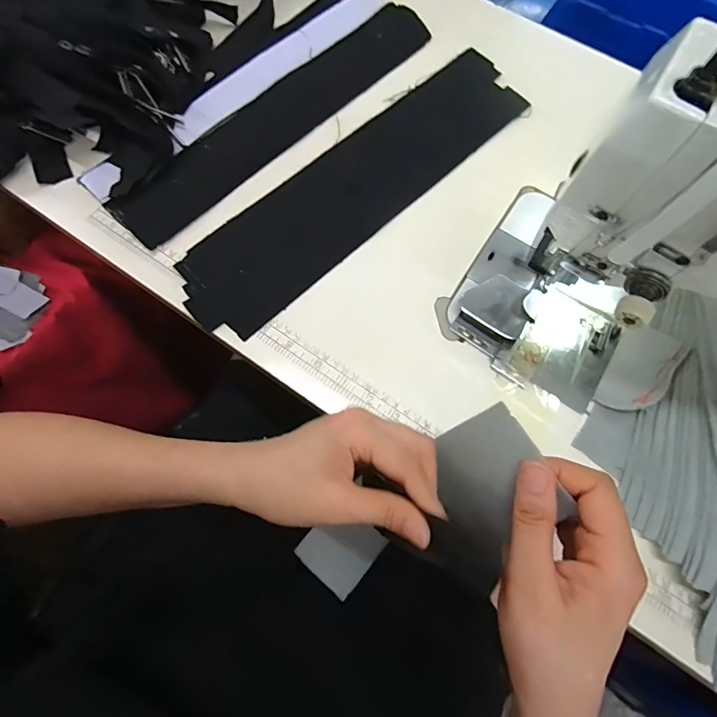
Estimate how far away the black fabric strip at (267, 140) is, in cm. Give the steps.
Opposite edges: (129, 231), (415, 13)
Physical size ≈ 37.6 cm
Apparent size = √((415 − 129)² + (231 − 13)²) = 360 px
Focal length ≈ 430 px
Depth = focal length × physical size ÷ apparent size = 430 × 37.6 ÷ 360 = 44.9 cm
